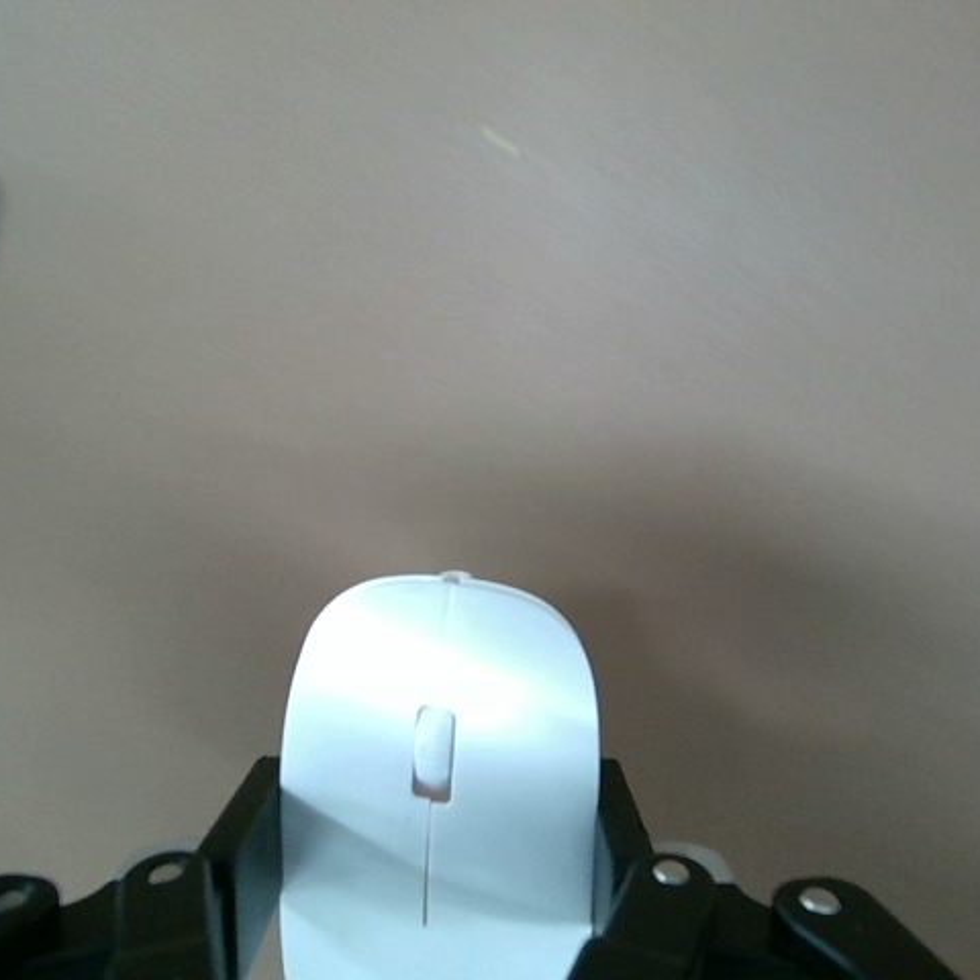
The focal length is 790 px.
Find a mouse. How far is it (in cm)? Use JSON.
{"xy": [442, 713], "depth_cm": 13.8}
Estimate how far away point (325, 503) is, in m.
0.26
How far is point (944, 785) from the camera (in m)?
0.23
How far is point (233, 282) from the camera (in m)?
0.25
